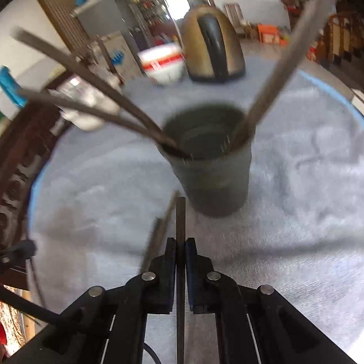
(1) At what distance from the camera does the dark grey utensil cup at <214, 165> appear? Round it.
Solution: 12 cm
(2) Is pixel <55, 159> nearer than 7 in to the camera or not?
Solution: nope
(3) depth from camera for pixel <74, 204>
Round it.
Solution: 28 cm
